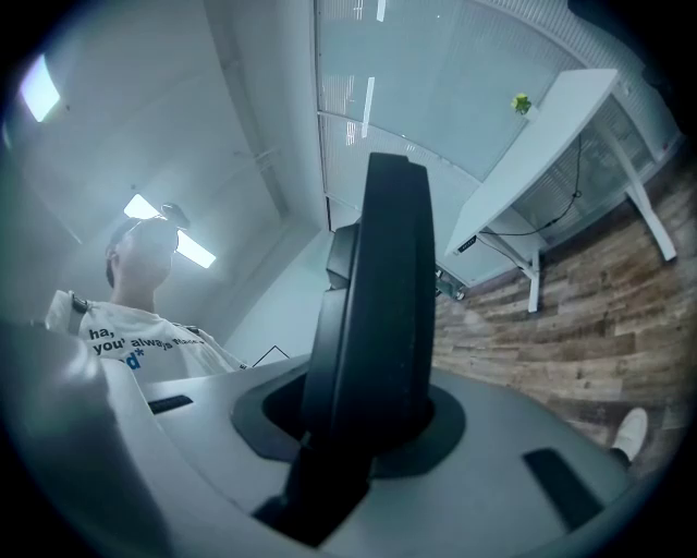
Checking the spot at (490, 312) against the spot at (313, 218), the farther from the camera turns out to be the spot at (313, 218).
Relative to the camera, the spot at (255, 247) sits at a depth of 2.86 m.
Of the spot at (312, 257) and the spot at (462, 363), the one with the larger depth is the spot at (312, 257).
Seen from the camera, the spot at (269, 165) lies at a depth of 2.14 m.
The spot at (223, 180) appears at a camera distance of 1.67 m.
